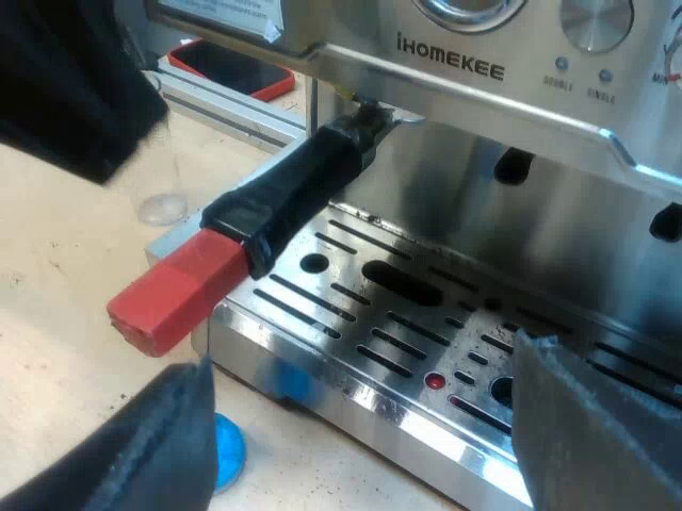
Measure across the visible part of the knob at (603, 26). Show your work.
Physical size: about 1.9 cm
Opposite edges: (562, 26), (631, 26)
Size in the image = 631 - 562 = 69 px
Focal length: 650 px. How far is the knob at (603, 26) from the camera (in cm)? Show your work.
Distance from the camera = focal length * physical size / size in the image = 650 * 1.9 / 69 = 17.9 cm
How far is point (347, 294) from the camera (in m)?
0.401
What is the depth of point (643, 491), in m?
0.077
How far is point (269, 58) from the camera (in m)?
0.261
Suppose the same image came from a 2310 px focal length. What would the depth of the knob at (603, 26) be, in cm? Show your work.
Distance from the camera = focal length * physical size / size in the image = 2310 * 1.9 / 69 = 63.6 cm
